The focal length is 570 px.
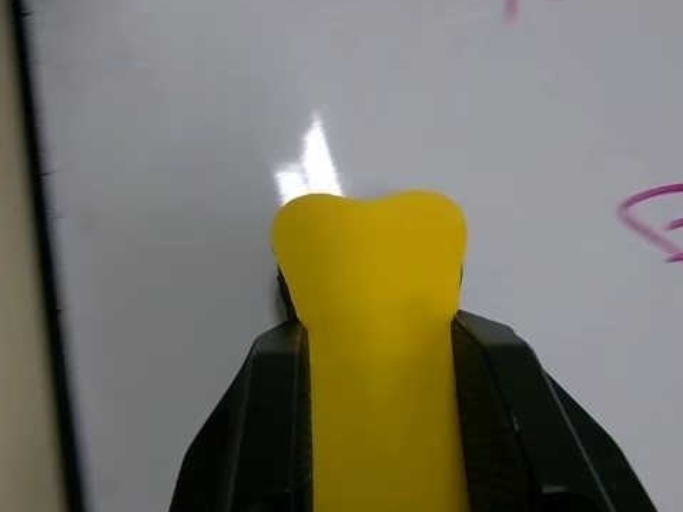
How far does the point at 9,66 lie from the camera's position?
12.4cm

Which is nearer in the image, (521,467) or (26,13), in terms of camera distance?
(521,467)

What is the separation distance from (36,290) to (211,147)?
0.047 m

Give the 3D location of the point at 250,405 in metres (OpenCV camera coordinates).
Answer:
(-0.011, 0.019, 0.069)

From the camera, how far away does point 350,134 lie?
0.133 metres

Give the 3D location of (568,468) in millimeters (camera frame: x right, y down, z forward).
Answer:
(25, 24, 62)

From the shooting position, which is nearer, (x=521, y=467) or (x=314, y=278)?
(x=521, y=467)

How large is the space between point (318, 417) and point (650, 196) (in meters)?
0.102

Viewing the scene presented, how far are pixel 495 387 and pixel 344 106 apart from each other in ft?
0.275

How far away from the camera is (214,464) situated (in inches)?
2.50

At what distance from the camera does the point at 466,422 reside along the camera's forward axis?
0.084 m

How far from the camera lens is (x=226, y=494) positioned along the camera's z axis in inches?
2.34

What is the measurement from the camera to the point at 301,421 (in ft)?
0.223

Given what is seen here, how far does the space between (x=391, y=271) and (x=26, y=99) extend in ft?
0.292

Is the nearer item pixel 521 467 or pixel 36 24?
pixel 521 467

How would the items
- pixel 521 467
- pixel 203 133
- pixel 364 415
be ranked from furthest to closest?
pixel 203 133 → pixel 364 415 → pixel 521 467

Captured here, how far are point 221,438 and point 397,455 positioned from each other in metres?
0.030

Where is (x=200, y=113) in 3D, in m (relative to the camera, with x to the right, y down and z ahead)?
(-0.032, -0.032, 0.127)

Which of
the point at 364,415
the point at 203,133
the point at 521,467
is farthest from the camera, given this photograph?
the point at 203,133

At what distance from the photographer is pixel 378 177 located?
0.425ft

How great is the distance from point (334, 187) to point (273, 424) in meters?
0.070

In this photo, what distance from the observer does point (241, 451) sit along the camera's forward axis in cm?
6.3

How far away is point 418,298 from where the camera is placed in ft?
0.317
